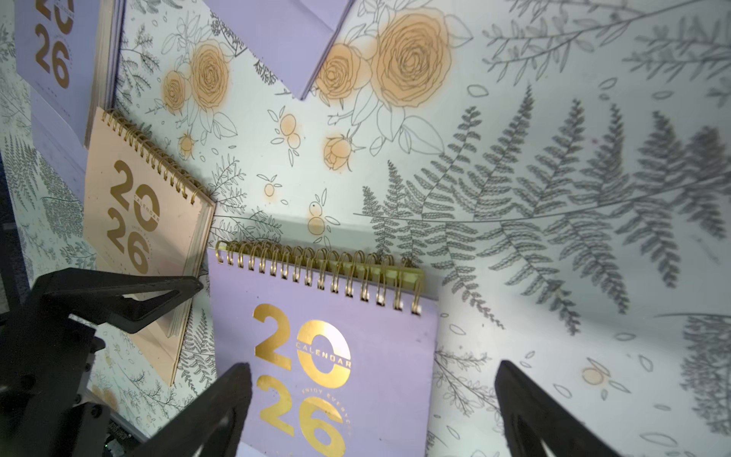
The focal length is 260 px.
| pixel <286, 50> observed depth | 15.0 centimetres. |
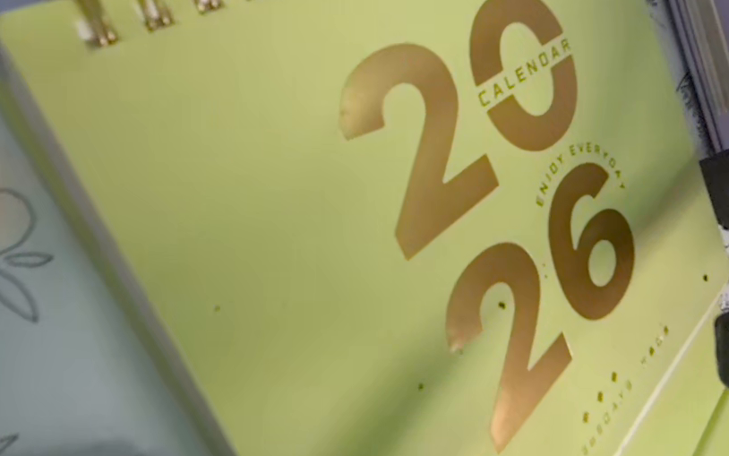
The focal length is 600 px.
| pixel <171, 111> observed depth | 10.0 centimetres. |
